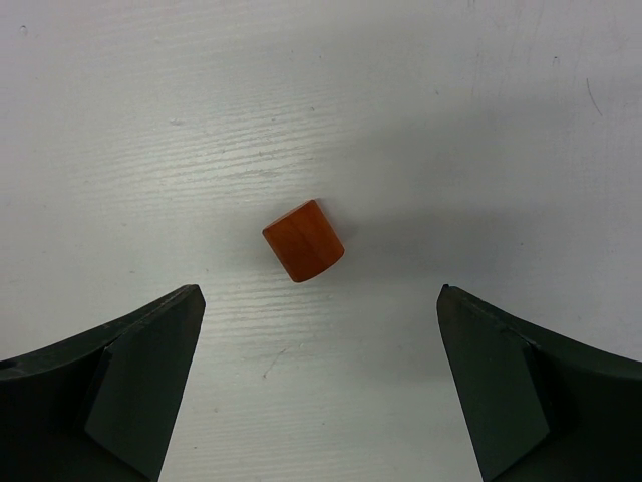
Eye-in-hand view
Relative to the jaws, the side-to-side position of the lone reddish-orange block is 0.7 cm to the left.
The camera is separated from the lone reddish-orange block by 17.6 cm.
